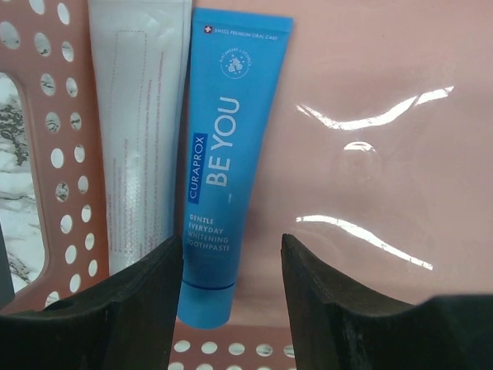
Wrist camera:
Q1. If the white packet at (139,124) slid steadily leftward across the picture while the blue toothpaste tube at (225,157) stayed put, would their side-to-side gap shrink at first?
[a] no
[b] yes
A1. a

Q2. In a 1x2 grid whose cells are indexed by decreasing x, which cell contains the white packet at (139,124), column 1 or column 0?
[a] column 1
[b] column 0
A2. a

